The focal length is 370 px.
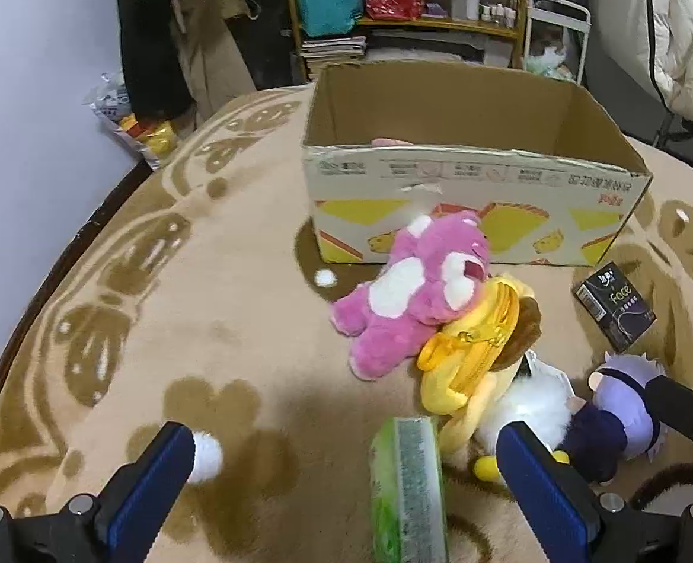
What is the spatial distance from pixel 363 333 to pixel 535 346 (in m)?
0.13

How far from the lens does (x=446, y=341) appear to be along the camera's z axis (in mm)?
186

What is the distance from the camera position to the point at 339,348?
24.7 centimetres

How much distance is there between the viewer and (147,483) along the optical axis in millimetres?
69

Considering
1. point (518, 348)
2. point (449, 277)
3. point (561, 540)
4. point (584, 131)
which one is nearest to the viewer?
point (561, 540)

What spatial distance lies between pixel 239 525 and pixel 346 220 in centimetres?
20.7

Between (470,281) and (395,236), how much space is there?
0.08 m

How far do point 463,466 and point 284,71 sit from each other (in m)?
1.25

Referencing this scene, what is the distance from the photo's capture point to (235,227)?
0.32m

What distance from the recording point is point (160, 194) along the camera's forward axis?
40.0 cm

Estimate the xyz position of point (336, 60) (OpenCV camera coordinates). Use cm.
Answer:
(-3.1, -70.0, 100.0)

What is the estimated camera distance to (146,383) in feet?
0.78

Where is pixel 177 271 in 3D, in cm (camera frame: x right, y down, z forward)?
(-14.9, -1.1, 30.0)

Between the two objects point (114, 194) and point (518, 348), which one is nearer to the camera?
point (518, 348)

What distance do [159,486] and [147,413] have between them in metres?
0.18

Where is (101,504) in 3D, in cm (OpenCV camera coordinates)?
(-5.6, 4.8, 5.7)

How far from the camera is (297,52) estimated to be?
1.00 m

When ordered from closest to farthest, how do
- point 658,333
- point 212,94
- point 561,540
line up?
point 561,540 < point 658,333 < point 212,94

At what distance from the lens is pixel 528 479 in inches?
3.05

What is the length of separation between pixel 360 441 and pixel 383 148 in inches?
6.77

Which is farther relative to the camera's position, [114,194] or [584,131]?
[114,194]

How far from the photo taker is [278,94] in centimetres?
56.3

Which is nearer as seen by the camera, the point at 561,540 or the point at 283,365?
the point at 561,540
